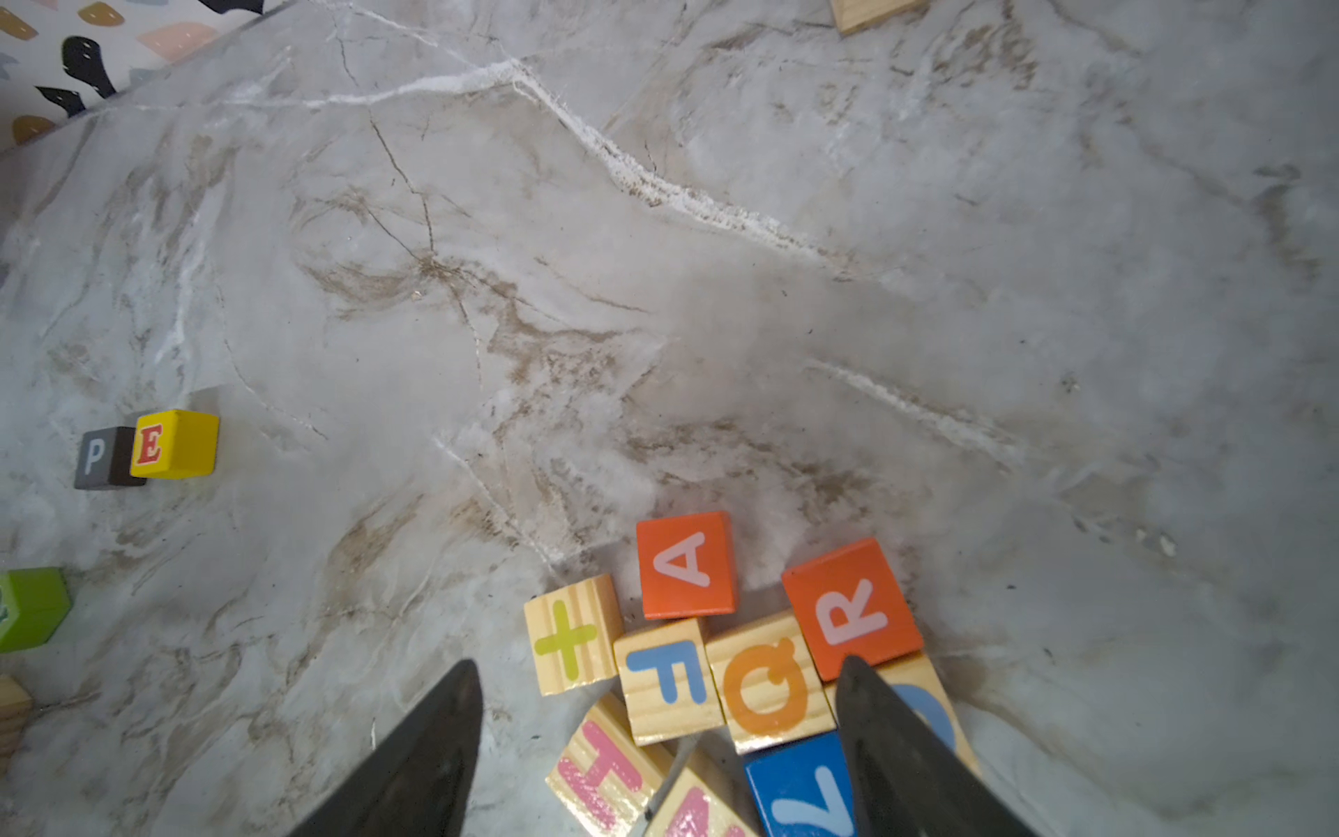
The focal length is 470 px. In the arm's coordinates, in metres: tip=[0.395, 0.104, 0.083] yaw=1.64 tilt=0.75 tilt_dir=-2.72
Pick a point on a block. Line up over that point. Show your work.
Block: at (844, 591)
Going straight down, the gripper lands at: (715, 632)
Error right in the image ≈ 0.039 m
Error up in the image ≈ 0.012 m
Image right, in the arm's axes = (cos(yaw), sin(yaw)) = (cos(1.64), sin(1.64)) = (-0.069, 0.998)
Image up, in the arm's axes = (-sin(yaw), cos(yaw)) = (-0.998, -0.069)
Move = error right · image right + error up · image up = 0.039 · (-0.069, 0.998) + 0.012 · (-0.998, -0.069) = (-0.015, 0.038) m
Target = tip + move = (0.395, 0.104) + (-0.015, 0.038) = (0.380, 0.142) m
Length of the move = √((-0.015)² + 0.038²) = 0.041 m
Lined up already (within 0.02 m)? 0.041 ≥ 0.02, so no
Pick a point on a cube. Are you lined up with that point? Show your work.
Cube: at (174, 451)
Going straight down, the gripper lands at: (715, 632)
Error right in the image ≈ -0.262 m
Error up in the image ≈ 0.061 m
Image right, in the arm's axes = (cos(yaw), sin(yaw)) = (cos(1.64), sin(1.64)) = (-0.069, 0.998)
Image up, in the arm's axes = (-sin(yaw), cos(yaw)) = (-0.998, -0.069)
Move = error right · image right + error up · image up = -0.262 · (-0.069, 0.998) + 0.061 · (-0.998, -0.069) = (-0.043, -0.266) m
Target = tip + move = (0.395, 0.104) + (-0.043, -0.266) = (0.352, -0.162) m
Length of the move = √((-0.043)² + (-0.266)²) = 0.269 m
Lined up (within 0.02 m)? 0.269 ≥ 0.02, so no
